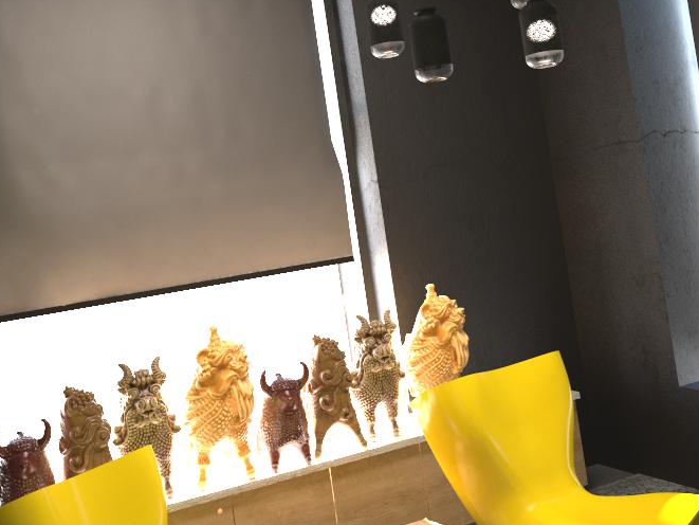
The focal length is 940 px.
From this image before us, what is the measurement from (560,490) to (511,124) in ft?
6.99

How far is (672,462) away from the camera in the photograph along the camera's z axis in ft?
15.8

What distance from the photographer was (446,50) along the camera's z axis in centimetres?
291

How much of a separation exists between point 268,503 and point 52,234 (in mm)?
1505

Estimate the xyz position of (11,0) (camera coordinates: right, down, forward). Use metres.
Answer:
(-1.53, -1.18, 4.09)

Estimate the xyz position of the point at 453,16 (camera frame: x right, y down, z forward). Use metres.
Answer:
(0.56, -1.32, 4.93)

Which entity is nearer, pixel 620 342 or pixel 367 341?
pixel 367 341

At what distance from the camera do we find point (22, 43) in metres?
4.12

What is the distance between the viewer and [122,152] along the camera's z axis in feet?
14.3

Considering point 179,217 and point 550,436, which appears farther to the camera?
point 179,217

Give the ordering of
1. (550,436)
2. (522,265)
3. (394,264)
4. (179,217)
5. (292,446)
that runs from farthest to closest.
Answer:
(522,265) > (394,264) > (179,217) > (292,446) > (550,436)

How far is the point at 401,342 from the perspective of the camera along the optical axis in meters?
4.77

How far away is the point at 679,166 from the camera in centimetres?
472

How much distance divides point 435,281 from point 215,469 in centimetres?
147

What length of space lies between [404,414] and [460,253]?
0.87 meters

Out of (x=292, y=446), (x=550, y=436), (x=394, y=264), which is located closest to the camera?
(x=550, y=436)

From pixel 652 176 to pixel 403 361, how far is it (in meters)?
1.54

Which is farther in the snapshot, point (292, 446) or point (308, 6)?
point (308, 6)

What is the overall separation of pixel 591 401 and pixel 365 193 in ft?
5.63

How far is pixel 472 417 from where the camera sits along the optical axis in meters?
3.62

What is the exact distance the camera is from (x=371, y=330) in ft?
13.8

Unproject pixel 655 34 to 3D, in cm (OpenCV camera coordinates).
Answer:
(154, -114, 467)

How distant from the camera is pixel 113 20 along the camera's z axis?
14.2 ft
